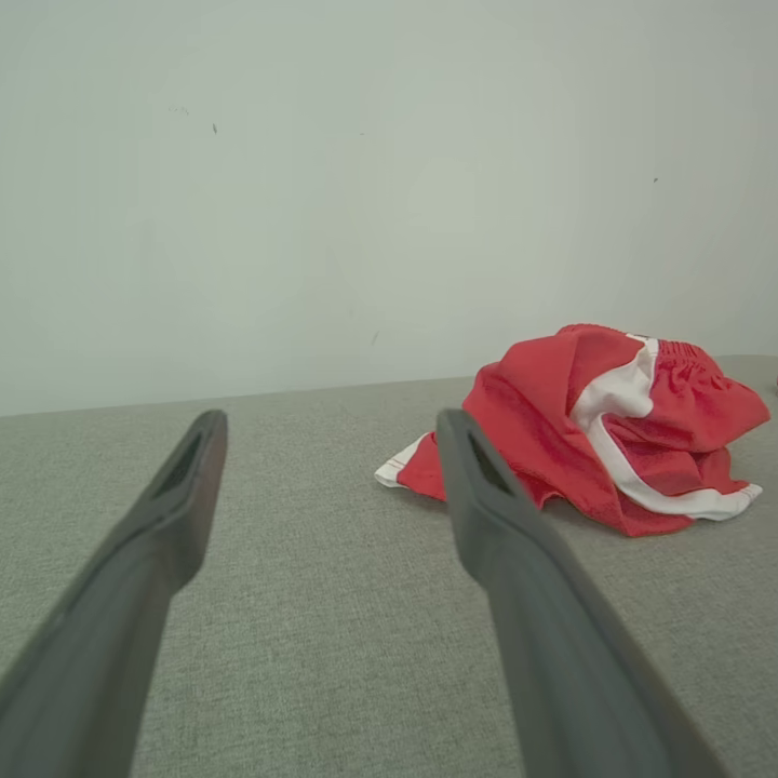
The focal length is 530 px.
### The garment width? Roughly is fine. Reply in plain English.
The real-world width of the garment is close to 16cm.

